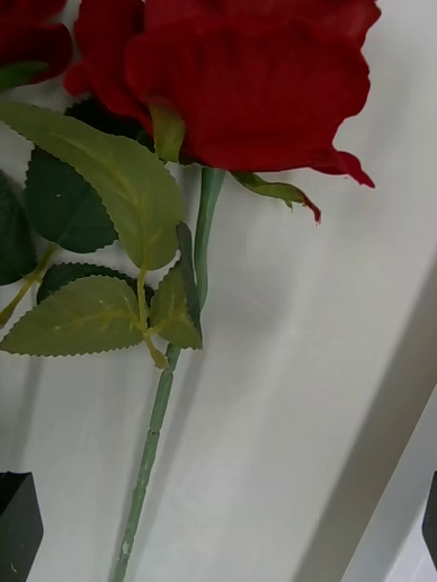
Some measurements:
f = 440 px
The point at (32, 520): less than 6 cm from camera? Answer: No.
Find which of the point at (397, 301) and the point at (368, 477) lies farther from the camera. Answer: The point at (368, 477).
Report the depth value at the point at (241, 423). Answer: 20.6 cm.
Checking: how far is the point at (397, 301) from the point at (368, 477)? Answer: 9.2 cm.
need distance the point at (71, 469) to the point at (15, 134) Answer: 15.3 cm.
